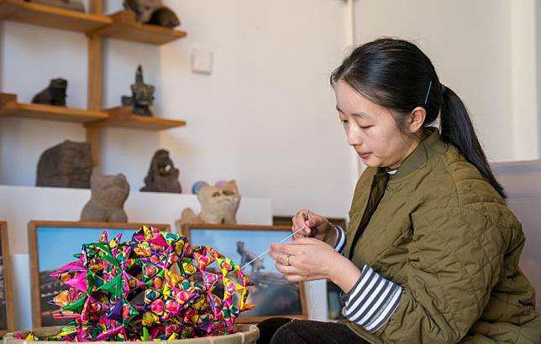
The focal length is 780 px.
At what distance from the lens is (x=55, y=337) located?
1147 mm

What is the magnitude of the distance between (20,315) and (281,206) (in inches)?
56.3

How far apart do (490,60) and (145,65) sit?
2.07m

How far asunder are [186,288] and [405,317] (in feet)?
1.08

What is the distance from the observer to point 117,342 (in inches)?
39.6

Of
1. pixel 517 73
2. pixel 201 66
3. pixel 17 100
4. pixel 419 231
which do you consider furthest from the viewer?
pixel 517 73

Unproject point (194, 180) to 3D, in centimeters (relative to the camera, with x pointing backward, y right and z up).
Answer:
(-319, -31, -4)

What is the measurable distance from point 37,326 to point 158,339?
1220 millimetres

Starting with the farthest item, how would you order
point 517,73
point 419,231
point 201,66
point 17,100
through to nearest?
point 517,73
point 201,66
point 17,100
point 419,231

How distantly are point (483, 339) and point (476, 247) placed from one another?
5.7 inches

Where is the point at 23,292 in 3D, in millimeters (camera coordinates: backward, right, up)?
(-2285, -722, -353)

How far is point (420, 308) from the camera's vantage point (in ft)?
3.77

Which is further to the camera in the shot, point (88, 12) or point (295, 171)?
point (295, 171)

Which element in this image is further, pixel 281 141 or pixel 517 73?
pixel 517 73

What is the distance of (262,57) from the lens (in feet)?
11.2

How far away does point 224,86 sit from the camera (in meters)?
3.29

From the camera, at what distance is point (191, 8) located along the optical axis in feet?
10.5

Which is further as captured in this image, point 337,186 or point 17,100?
point 337,186

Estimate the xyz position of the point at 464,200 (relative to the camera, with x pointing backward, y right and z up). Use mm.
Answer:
(-1183, 294, -43)

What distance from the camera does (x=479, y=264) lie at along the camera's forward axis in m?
1.14

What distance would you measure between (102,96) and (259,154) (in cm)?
75

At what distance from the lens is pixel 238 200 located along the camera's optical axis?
107 inches

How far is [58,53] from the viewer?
2.88 meters
